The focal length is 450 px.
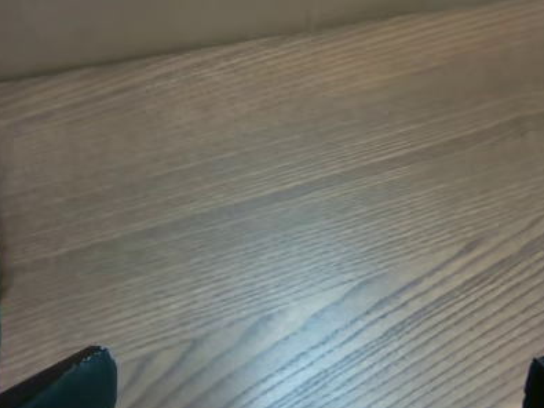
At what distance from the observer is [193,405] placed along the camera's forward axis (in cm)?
29.1

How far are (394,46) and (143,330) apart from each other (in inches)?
13.95

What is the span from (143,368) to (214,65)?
266mm

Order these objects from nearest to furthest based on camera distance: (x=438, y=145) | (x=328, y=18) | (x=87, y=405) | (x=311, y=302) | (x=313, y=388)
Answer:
(x=87, y=405)
(x=313, y=388)
(x=311, y=302)
(x=438, y=145)
(x=328, y=18)

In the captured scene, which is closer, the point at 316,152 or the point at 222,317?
the point at 222,317

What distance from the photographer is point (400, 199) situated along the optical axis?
370 mm

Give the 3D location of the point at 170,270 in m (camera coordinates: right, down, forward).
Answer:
(-0.072, 0.048, 0.331)

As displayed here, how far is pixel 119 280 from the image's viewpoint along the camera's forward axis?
1.068 feet

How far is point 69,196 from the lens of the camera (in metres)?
0.35

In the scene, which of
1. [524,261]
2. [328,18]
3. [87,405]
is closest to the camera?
[87,405]

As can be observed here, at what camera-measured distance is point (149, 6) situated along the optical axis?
37.7 cm

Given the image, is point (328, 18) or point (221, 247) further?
point (328, 18)

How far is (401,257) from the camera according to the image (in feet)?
1.13

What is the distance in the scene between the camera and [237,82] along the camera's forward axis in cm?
41.5

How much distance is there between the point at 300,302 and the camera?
1.067ft

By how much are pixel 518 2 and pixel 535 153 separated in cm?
22.0

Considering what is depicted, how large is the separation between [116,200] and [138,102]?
0.09 m

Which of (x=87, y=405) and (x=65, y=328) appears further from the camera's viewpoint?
(x=65, y=328)

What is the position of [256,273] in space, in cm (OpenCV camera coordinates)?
(-1.0, 5.2, 33.3)

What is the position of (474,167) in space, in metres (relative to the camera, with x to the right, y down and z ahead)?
(0.184, -0.033, 0.390)

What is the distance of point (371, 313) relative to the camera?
0.32 m

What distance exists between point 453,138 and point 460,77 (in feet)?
0.26

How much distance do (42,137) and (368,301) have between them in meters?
0.29
